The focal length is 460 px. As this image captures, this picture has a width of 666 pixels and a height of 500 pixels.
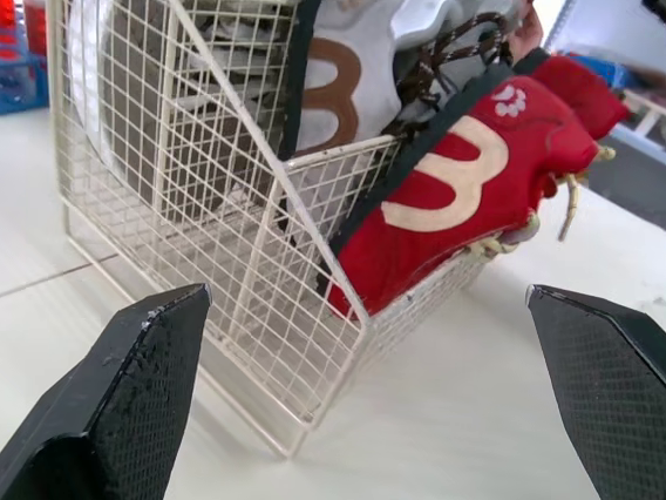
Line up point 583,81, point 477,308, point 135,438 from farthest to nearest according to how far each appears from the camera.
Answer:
point 477,308 → point 583,81 → point 135,438

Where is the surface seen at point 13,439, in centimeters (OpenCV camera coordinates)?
(-4.0, 2.4, 5.6)

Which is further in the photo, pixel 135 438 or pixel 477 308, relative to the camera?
pixel 477 308

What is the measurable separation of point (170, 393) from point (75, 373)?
0.018m

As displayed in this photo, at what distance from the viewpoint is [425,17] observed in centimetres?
21.1

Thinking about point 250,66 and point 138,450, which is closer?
point 138,450

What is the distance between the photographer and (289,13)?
229 millimetres

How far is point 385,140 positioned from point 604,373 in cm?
16.9

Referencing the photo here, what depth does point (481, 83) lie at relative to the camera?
0.733 feet

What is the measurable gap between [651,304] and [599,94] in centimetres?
35.3

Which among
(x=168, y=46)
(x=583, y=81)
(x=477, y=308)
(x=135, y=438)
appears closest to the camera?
(x=135, y=438)

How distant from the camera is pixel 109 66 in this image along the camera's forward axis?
0.224 m

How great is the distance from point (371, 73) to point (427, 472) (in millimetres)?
217

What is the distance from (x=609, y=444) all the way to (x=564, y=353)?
0.018 meters

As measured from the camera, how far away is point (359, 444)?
0.260 meters

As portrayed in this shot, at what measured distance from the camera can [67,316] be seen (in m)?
0.267

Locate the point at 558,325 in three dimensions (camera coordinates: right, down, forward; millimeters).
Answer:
(44, 15, 90)

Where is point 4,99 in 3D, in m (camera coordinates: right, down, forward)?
(-0.286, -0.131, 0.397)

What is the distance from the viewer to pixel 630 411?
0.068 meters

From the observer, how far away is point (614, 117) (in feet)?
0.859

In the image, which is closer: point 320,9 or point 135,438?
point 135,438

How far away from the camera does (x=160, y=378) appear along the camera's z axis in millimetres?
73

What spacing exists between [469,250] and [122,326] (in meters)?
0.193
